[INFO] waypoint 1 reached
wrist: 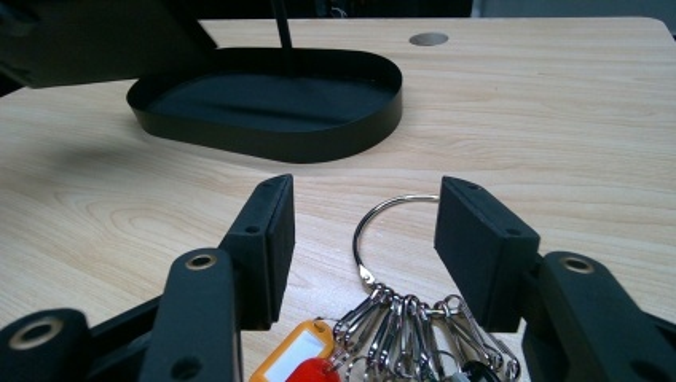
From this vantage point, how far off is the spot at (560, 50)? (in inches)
14.5 inches
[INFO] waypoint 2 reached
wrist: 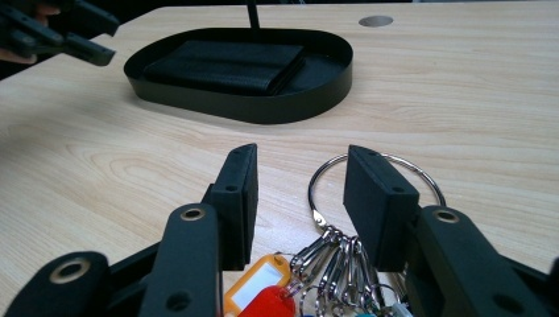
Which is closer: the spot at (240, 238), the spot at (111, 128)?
the spot at (240, 238)
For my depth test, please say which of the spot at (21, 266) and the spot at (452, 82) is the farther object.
the spot at (452, 82)
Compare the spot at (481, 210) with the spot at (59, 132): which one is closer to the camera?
the spot at (481, 210)
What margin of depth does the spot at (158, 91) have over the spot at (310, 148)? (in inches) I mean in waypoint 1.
5.5 inches
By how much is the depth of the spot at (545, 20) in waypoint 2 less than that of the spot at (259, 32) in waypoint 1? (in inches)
8.0 inches
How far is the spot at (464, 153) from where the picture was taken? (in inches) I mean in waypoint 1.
10.2 inches
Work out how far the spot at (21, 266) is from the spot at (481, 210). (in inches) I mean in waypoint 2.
11.8 inches
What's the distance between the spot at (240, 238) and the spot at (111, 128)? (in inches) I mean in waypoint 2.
11.5 inches
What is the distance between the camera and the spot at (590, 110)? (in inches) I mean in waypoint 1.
11.0 inches
